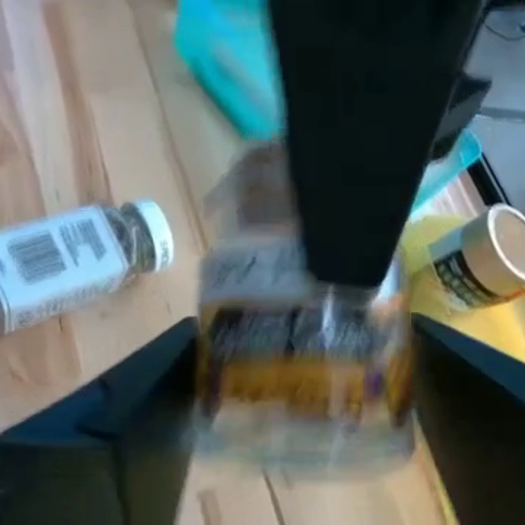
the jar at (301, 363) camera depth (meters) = 0.08
